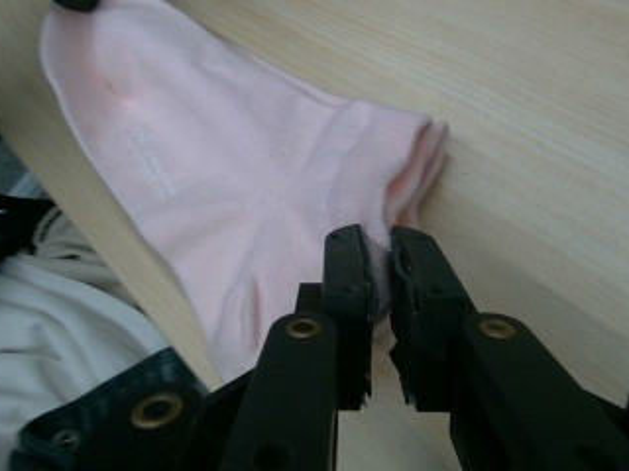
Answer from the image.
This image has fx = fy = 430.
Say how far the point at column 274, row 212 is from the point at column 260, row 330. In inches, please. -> about 1.4 inches
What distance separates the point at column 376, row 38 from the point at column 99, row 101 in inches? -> about 4.5 inches
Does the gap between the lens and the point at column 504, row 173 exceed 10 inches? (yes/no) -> no
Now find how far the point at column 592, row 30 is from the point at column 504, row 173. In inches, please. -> about 2.3 inches
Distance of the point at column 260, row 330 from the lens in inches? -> about 4.0 inches
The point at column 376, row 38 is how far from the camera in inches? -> about 6.7 inches
